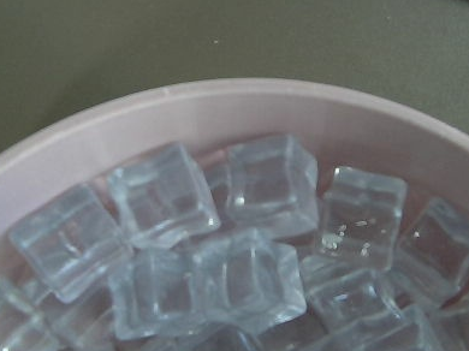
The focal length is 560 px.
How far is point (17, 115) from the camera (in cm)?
22.2
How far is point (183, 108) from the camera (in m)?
0.134
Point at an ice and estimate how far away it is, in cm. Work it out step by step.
Position in the image: (70, 241)
Edge pixels: (34, 269), (109, 212)
Size in pixels = √((109 - 34)² + (269 - 212)²) = 94 px
Actual size ≈ 2.5 cm
Depth = focal length × actual size / size in pixels = 560 × 2.5 / 94 = 14.9 cm
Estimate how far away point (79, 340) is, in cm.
15.8
